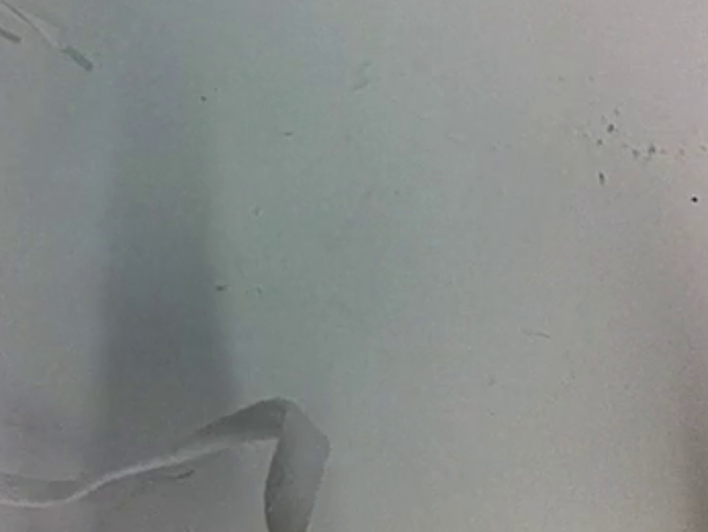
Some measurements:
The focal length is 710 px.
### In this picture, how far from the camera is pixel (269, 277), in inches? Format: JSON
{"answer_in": 10.9}

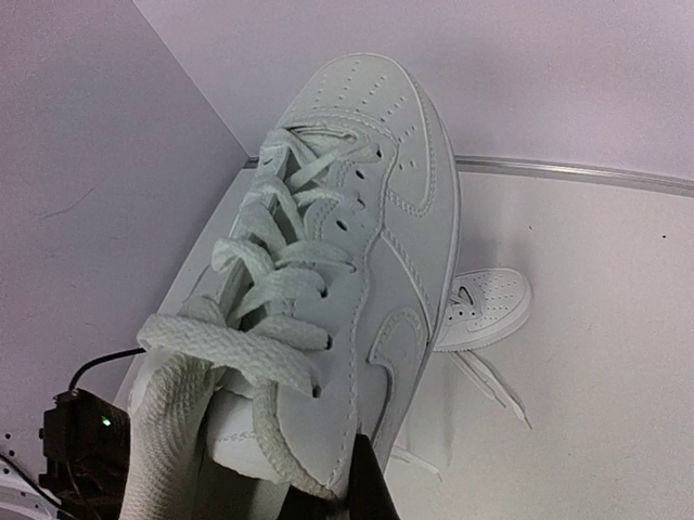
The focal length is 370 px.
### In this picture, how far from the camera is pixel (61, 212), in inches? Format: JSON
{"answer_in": 20.9}

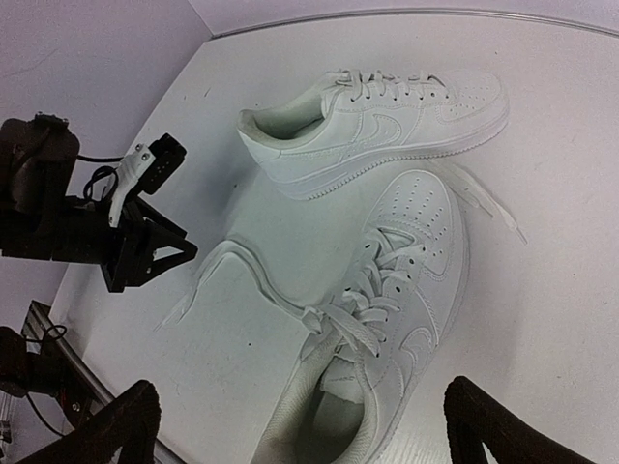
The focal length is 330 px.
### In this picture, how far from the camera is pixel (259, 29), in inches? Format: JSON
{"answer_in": 24.6}

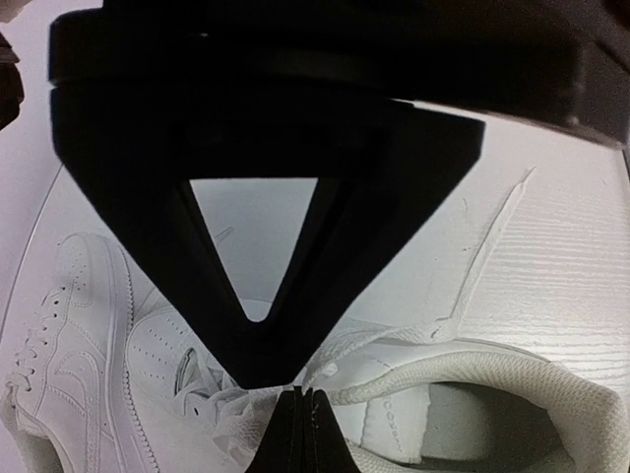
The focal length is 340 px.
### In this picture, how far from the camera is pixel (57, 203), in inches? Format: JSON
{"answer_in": 15.8}

